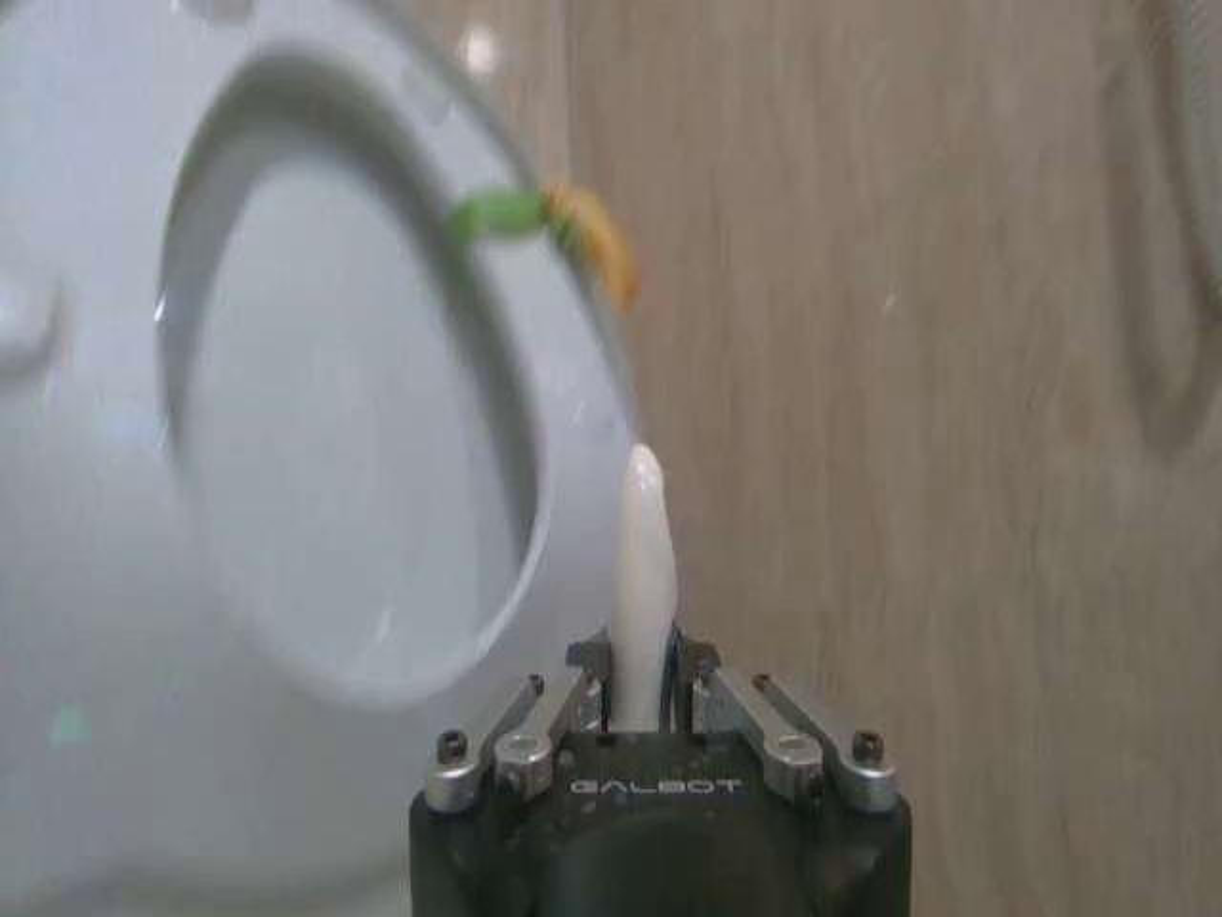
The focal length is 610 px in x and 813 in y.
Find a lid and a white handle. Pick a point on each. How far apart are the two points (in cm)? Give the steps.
Lid: pixel (115, 497), depth ≈ 22.8 cm
White handle: pixel (644, 545), depth ≈ 19.2 cm
Gap in the image plane ≈ 19.7 cm
Depth gap = 22.8 - 19.2 = 3.6 cm
Total distance = √(gap in the image plane² + depth gap²) = √(19.7² + 3.6²) = 20.0 cm
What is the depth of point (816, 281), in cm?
66.5
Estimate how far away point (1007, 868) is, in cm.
51.6
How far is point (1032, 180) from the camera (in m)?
0.524
